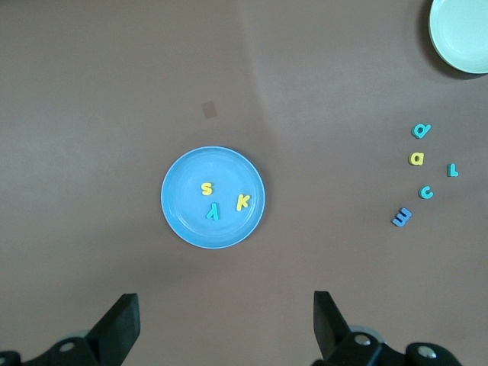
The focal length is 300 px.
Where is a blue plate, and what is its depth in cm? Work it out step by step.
Position in the image: (184, 216)
Edge pixels: (176, 160), (249, 234)
Apparent span = √((249 - 176)² + (234 - 160)²) = 104 px
Real span ≈ 19.8 cm
Distance from the camera = focal length · real span / apparent span = 300 · 19.8 / 104 = 57.1 cm
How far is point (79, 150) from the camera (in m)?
0.572
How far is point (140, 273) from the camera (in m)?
0.603
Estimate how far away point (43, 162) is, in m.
0.573
